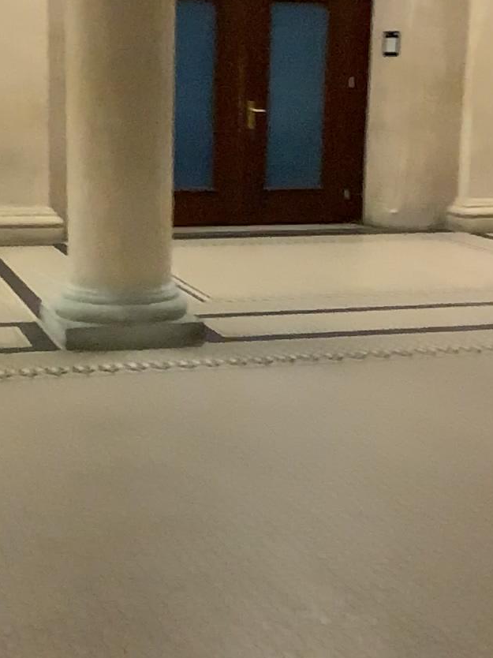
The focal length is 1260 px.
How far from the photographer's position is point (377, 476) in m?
4.34

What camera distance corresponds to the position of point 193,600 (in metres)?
3.28

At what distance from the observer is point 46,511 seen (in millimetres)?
3879

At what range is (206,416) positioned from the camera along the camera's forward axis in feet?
16.3
